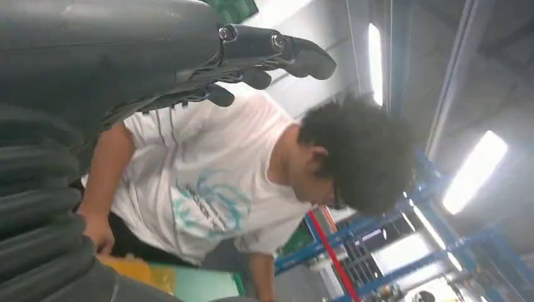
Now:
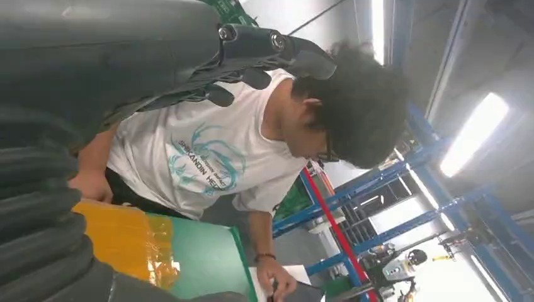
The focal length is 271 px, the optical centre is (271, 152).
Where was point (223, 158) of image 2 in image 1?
[228, 201]
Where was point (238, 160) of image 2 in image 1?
[243, 204]
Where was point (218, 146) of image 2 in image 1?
[223, 190]
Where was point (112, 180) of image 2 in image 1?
[115, 227]
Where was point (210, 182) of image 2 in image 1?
[214, 225]
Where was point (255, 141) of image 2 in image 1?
[261, 185]
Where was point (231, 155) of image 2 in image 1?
[236, 199]
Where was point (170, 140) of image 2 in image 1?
[175, 184]
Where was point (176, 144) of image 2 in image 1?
[181, 187]
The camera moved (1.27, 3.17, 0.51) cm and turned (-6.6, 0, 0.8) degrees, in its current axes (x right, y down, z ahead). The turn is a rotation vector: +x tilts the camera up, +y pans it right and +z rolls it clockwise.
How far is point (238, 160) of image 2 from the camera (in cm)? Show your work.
In image 1: (243, 204)
Lens distortion: small
With the camera's turn undone = (243, 204) rotated by (6.6, 0, -0.8) degrees = (244, 173)
Shift in y = 173 - 160 = 13 px
Pixels from centre = 173 - 152 = 21 px
Depth = (focal length * move down - pixels from centre * move ahead) / shift = (271 * 3.17 - 21 * 0.51) / 13 = (859.07 - 10.71) / 13 = 848.36 / 13 = 65.3 cm
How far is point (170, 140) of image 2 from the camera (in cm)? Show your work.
In image 1: (175, 184)
Lens distortion: small
With the camera's turn undone = (175, 184) rotated by (6.6, 0, -0.8) degrees = (176, 154)
Shift in y = 154 - 140 = 14 px
Pixels from centre = 154 - 152 = 2 px
Depth = (focal length * move down - pixels from centre * move ahead) / shift = (271 * 3.17 - 2 * 0.51) / 14 = (859.07 - 1.02) / 14 = 858.05 / 14 = 61.3 cm
